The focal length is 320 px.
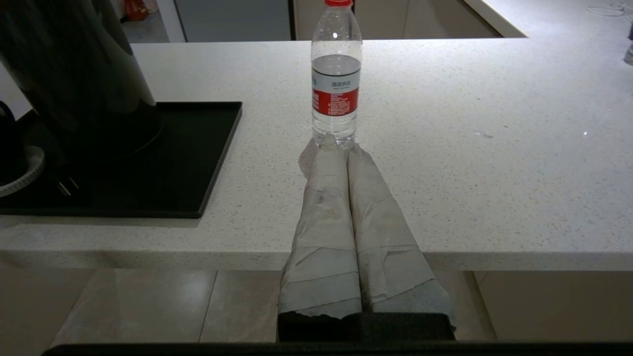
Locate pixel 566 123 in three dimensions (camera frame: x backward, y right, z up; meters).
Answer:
(-0.510, 0.393, 0.091)

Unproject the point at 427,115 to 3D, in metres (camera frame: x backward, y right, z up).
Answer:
(-0.527, 0.174, 0.106)

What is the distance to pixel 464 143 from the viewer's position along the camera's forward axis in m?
0.475

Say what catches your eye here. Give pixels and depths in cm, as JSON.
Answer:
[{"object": "bottle", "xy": [336, 84], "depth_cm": 39.6}]

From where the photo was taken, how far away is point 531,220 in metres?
0.375

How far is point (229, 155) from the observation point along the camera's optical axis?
0.464m

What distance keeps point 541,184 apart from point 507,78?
29.3 centimetres

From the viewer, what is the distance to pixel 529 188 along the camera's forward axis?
0.410 m

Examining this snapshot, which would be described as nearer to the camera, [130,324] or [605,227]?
[605,227]

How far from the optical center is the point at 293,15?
5.680 feet

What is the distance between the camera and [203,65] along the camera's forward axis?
0.681 meters

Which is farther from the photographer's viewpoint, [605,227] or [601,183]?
[601,183]

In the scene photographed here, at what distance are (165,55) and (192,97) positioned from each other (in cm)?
22.9

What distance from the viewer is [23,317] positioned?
0.960 m

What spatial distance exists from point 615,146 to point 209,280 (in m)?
1.203

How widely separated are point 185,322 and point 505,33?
1.345 metres

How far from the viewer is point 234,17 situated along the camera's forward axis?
67.31 inches

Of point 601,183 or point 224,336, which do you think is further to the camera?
point 224,336
